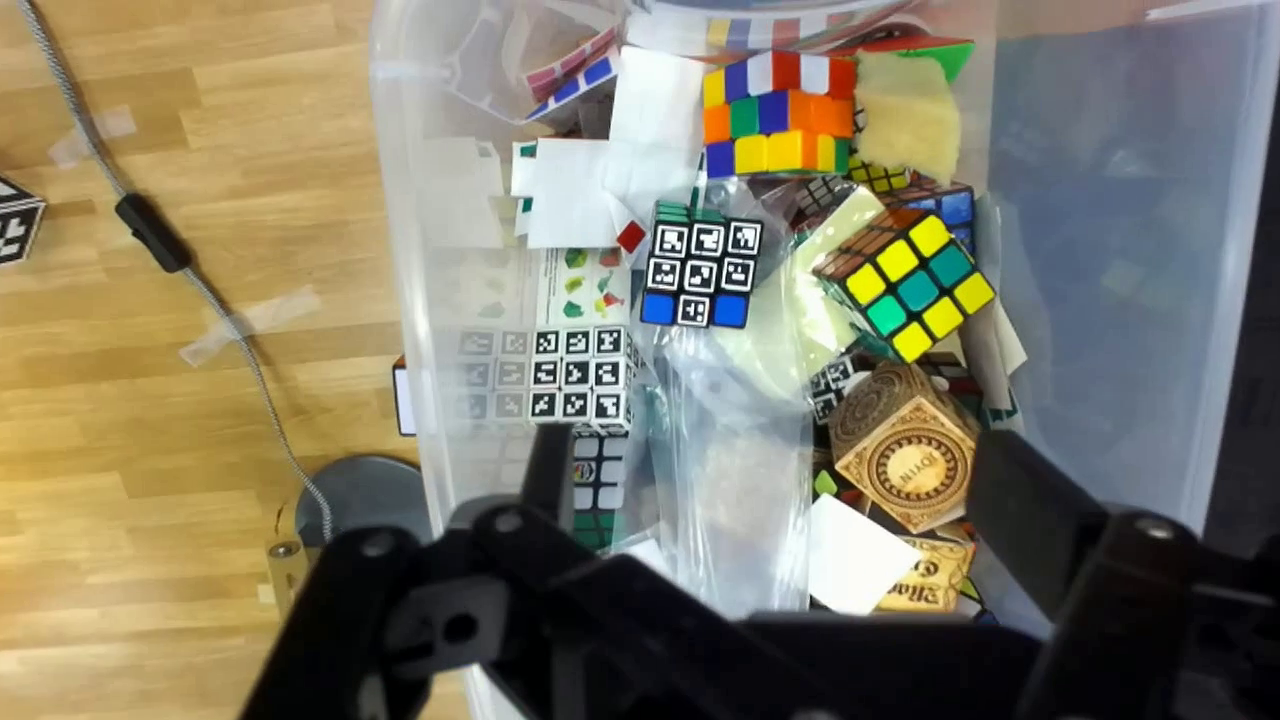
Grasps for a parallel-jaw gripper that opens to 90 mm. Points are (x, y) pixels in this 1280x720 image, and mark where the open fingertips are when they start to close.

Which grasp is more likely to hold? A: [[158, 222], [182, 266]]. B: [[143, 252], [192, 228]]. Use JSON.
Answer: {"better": "B", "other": "too_narrow"}

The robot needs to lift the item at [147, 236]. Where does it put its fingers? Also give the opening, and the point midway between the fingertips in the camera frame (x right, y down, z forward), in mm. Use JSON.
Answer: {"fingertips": [[129, 178], [186, 282]], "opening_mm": 81, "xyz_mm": [-355, -98, 542]}

